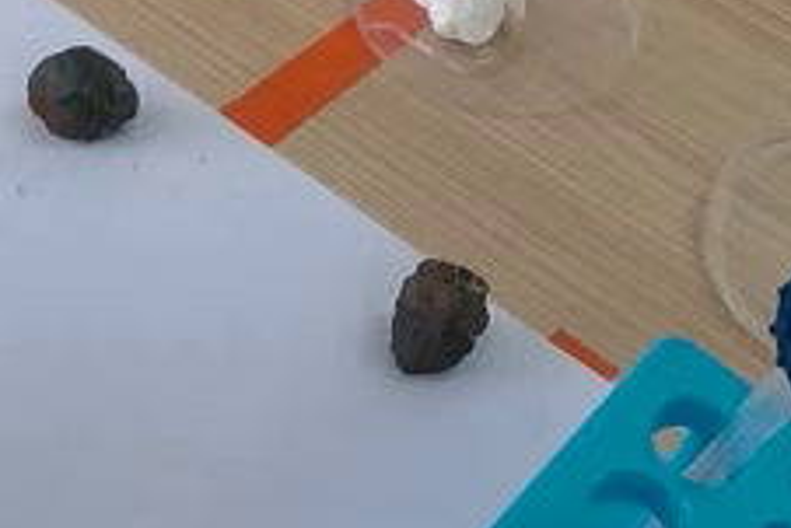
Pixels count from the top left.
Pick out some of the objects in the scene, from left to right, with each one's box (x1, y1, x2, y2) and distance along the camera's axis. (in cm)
dark brown rock: [28, 45, 140, 143]; 36.8 cm
dark brown rock: [388, 259, 490, 374]; 33.3 cm

